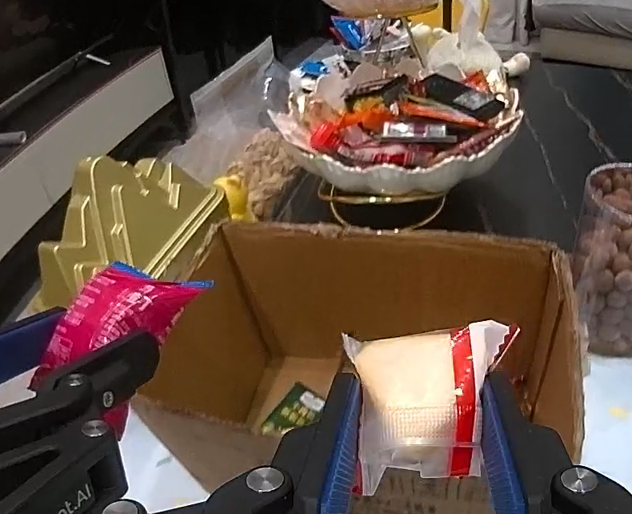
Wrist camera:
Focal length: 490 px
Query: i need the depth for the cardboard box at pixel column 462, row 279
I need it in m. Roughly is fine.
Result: approx. 0.31 m
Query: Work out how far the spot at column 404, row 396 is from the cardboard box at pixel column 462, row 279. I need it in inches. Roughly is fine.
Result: approx. 8 in
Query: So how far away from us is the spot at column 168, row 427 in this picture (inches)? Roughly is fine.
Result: approx. 10 in
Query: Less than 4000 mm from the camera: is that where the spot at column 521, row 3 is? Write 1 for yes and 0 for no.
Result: 1
